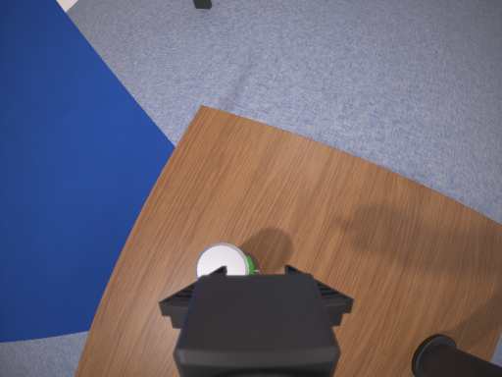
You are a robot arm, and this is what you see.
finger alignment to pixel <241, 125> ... left 2.4 cm, up 9.2 cm
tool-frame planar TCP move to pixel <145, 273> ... left 19.6 cm, down 16.1 cm
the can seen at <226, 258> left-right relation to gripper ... left
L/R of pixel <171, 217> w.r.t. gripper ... left
